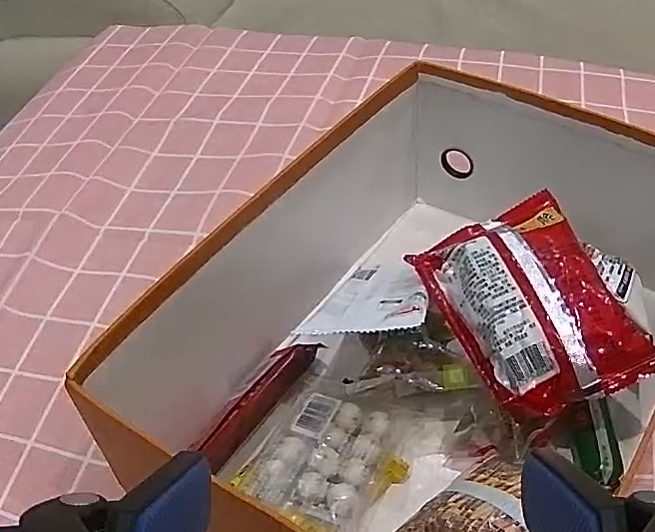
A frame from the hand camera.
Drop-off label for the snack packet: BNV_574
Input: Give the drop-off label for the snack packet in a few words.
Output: BNV_574
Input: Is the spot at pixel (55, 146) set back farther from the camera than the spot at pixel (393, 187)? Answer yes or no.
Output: Yes.
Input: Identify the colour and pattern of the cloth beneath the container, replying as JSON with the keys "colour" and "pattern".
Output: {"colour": "pink", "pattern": "white grid lines"}
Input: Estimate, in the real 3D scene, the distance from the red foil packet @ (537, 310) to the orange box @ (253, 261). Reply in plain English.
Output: About 5.6 inches.
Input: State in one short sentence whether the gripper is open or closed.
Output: The gripper is open, with its two fingers held apart.
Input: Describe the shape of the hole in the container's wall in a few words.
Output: Round, slightly oval from this angle.
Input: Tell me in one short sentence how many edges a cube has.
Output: A cube has twelve edges.
